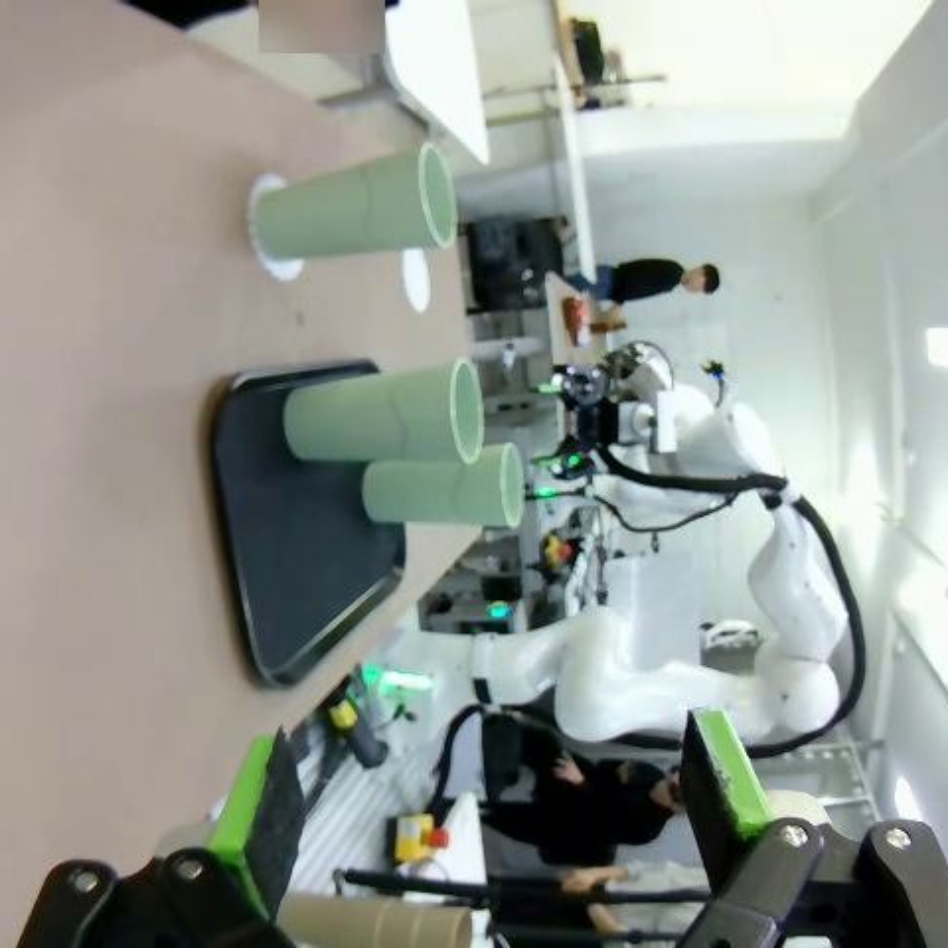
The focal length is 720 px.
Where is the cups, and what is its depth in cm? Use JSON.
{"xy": [362, 204], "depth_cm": 54.3}
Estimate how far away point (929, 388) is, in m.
3.289
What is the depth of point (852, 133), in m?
3.227
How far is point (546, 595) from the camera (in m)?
2.706
